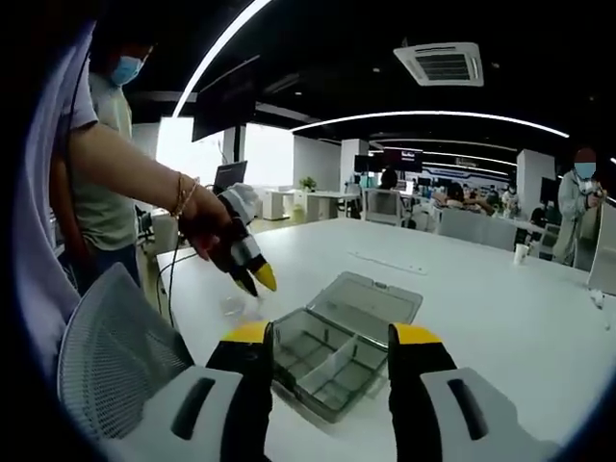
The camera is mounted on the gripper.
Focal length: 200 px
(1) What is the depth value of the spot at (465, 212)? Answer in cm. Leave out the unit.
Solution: 96.3
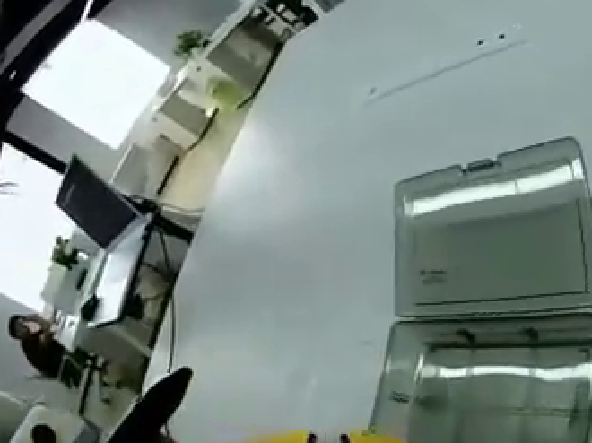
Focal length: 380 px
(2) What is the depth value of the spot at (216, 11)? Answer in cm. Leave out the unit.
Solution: 509.1
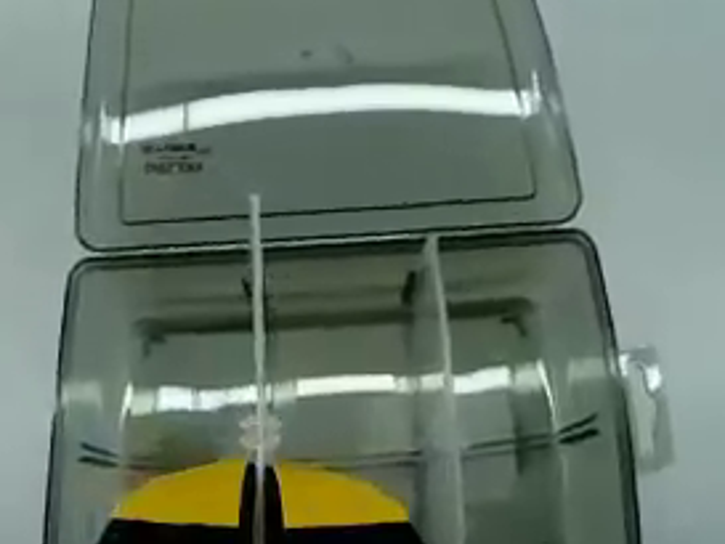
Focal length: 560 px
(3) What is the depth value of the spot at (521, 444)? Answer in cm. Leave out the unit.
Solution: 18.5
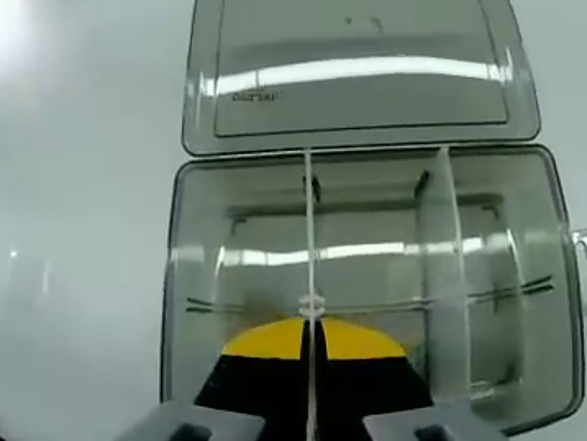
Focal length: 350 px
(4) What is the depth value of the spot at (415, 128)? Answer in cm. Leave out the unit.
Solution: 13.9
